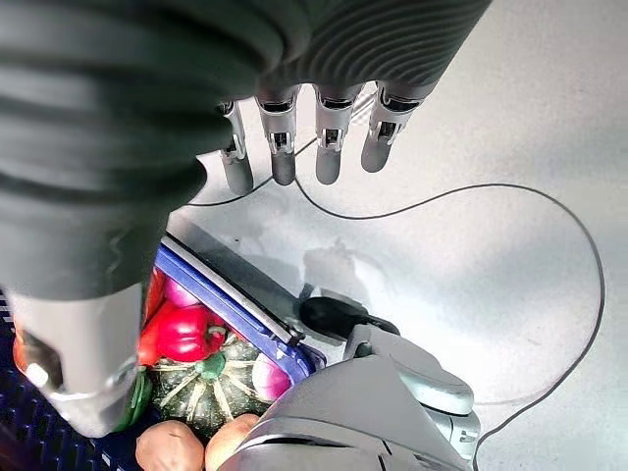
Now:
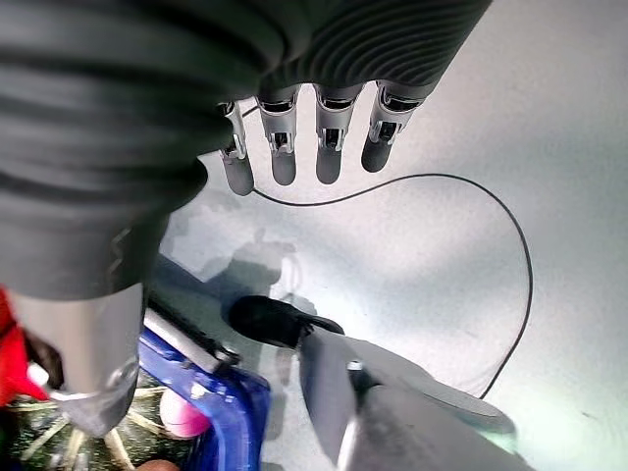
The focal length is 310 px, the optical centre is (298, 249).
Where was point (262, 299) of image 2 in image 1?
[325, 300]
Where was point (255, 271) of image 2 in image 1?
[319, 276]
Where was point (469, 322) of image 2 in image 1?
[530, 330]
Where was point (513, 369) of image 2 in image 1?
[580, 380]
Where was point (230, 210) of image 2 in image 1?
[297, 224]
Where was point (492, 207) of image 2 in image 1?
[557, 214]
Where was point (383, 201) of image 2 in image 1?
[438, 212]
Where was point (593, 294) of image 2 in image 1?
out of view
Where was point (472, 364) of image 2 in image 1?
[533, 372]
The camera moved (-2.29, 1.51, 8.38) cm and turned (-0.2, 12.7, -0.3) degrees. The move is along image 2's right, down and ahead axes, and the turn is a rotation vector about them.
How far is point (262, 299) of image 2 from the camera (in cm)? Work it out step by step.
Match in image 1: (325, 300)
Lens distortion: small
Corrected for the turn = (325, 300) rotated by (0.2, -12.7, 0.3) degrees = (256, 299)
Parallax in x = 256 - 262 = -6 px, too small to triangulate
Depth by eye ~ 50.3 cm
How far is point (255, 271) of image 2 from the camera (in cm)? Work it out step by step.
Match in image 1: (319, 276)
Lens distortion: small
Corrected for the turn = (319, 276) rotated by (0.2, -12.7, 0.3) degrees = (250, 275)
Parallax in x = 250 - 255 = -5 px, too small to triangulate
Depth by eye ~ 54.8 cm
